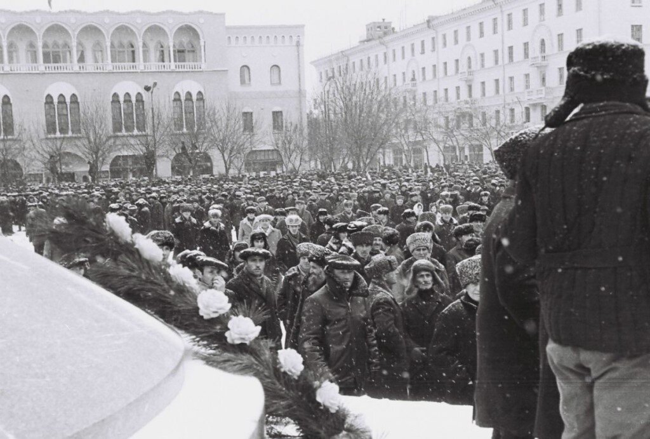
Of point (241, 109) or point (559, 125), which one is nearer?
point (559, 125)

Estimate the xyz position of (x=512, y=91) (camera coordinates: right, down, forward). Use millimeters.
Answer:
(14668, -10027, 64875)

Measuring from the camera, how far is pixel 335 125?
47.8m

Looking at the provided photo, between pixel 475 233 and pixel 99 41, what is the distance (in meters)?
55.0

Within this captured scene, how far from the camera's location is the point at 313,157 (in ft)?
175

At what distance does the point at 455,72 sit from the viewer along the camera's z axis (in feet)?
239

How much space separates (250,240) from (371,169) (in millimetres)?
38385

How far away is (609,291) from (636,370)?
21cm

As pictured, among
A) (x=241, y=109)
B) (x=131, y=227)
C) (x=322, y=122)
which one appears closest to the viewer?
(x=131, y=227)

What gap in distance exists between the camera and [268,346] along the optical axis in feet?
6.77

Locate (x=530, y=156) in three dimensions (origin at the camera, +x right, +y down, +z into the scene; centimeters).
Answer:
(62, -19, 248)

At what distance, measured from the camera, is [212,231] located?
12164mm

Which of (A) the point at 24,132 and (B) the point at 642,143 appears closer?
(B) the point at 642,143

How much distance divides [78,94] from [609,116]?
58.7m

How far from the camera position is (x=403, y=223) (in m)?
12.2

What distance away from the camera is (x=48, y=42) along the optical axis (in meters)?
58.4

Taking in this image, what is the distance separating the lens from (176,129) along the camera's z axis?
5594cm

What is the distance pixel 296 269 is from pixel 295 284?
0.19 m

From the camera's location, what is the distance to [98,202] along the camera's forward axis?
7.43 feet

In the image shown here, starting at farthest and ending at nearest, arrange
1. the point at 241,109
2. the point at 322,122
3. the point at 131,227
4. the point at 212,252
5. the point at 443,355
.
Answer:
the point at 241,109 → the point at 322,122 → the point at 212,252 → the point at 443,355 → the point at 131,227

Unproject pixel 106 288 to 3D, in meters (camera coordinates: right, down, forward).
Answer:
(-0.54, 0.17, 2.04)

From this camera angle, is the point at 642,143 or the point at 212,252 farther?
the point at 212,252

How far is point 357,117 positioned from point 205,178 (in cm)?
895
